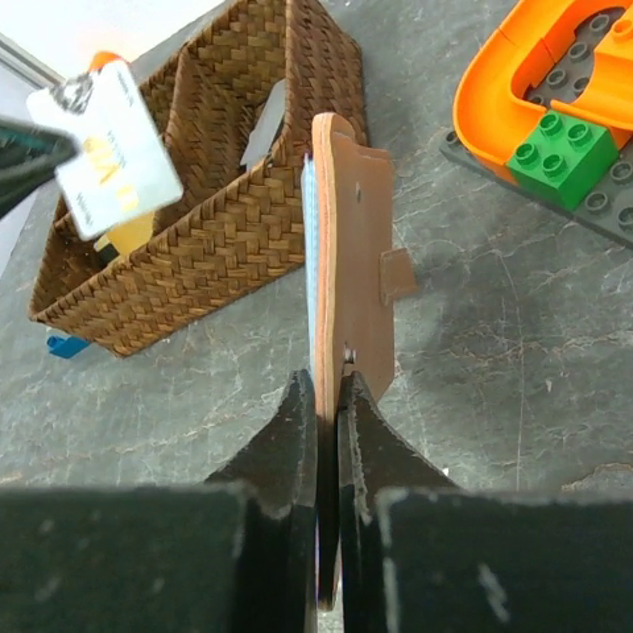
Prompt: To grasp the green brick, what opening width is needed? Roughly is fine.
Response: 4 cm

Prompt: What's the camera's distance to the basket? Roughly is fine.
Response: 34 cm

